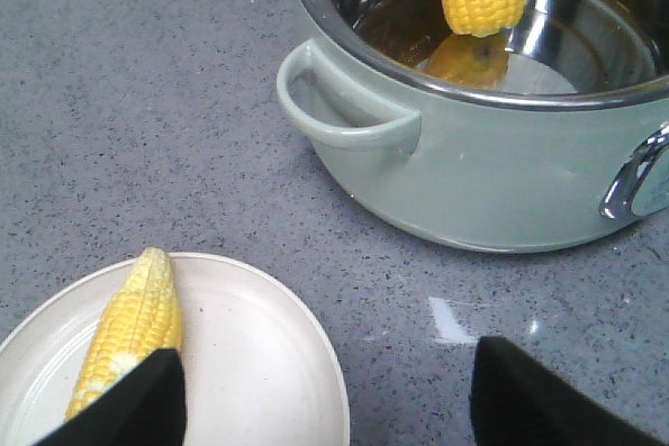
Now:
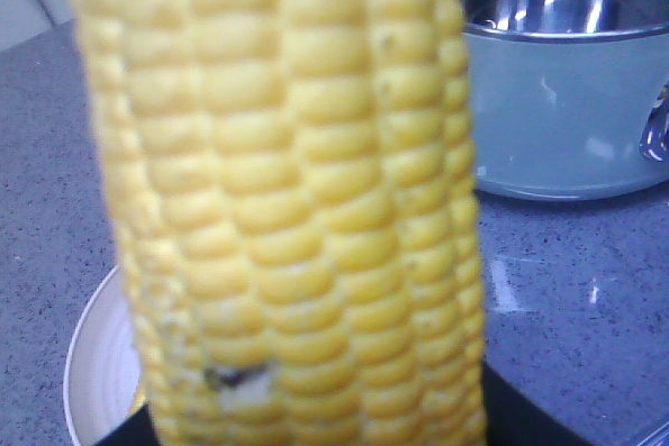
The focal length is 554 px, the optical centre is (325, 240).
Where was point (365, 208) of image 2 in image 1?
out of view
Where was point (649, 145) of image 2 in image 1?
[607, 204]
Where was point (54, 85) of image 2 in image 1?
out of view
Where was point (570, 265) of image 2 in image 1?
[521, 321]
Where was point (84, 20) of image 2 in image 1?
out of view
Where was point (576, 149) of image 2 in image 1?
[533, 208]
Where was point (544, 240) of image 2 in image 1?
[493, 293]
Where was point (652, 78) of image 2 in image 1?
[621, 144]
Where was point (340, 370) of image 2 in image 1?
out of view
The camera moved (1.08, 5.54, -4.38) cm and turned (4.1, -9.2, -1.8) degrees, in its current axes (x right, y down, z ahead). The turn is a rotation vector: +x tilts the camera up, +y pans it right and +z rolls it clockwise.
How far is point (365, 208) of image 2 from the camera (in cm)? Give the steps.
Match in image 1: out of view, so can't triangulate
Depth by eye ~ 6.7 cm
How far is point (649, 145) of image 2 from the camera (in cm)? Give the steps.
Match in image 1: (607, 204)
Lens distortion: small
With the camera's turn undone = (607, 204) rotated by (-4.1, 9.2, 1.8) degrees = (730, 253)
Parallax in y = 253 - 145 = 108 px
Pixels from centre = 253 - 240 = 13 px
Depth = (focal length * move down - pixels from centre * move ahead) / parallax = (554 * 5.54 - 13 * (-4.38)) / 108 = (3069.16 - (-56.94)) / 108 = 3126.1 / 108 = 28.9 cm
